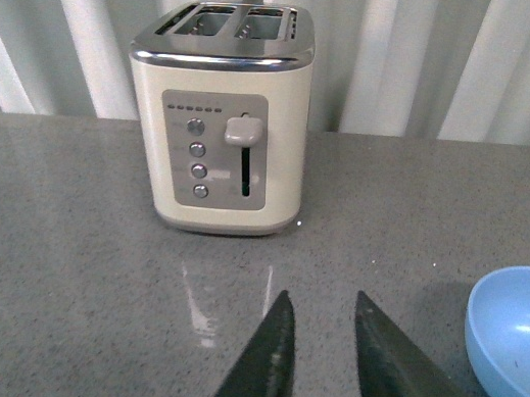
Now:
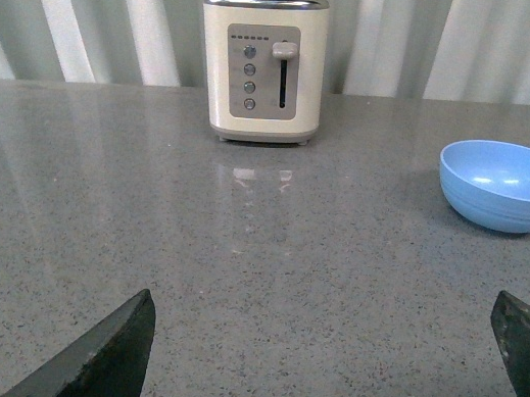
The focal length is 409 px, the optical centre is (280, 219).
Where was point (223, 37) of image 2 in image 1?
[157, 106]
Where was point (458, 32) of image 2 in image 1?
[486, 60]
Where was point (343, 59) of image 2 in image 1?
[341, 87]
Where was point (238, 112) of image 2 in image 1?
[186, 200]
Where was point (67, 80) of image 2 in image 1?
[2, 108]
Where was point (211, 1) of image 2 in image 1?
[140, 56]
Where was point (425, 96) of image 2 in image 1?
[441, 135]
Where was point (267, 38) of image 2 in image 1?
[219, 109]
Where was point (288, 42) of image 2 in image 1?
[249, 116]
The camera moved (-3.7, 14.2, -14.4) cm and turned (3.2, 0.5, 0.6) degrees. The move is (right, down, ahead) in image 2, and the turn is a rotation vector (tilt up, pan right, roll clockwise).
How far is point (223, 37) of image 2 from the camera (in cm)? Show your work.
Match in image 1: (157, 106)
Lens distortion: small
Without the rotation = (157, 106) rotated by (-3.2, -0.5, -0.6) degrees = (154, 131)
Parallax in y = 131 - 37 = 94 px
Pixels from centre = 131 - 219 = -88 px
Depth = (focal length * move down - pixels from centre * move ahead) / parallax = (409 * 14.2 - (-88) * (-14.4)) / 94 = (5807.8 - 1267.2) / 94 = 4540.6 / 94 = 48.3 cm
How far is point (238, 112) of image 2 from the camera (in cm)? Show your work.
Match in image 1: (186, 200)
Lens distortion: small
Without the rotation = (186, 200) rotated by (-3.2, -0.5, -0.6) degrees = (182, 224)
Parallax in y = 224 - 112 = 112 px
Pixels from centre = 224 - 219 = 5 px
Depth = (focal length * move down - pixels from centre * move ahead) / parallax = (409 * 14.2 - 5 * (-14.4)) / 112 = (5807.8 - (-72)) / 112 = 5879.8 / 112 = 52.5 cm
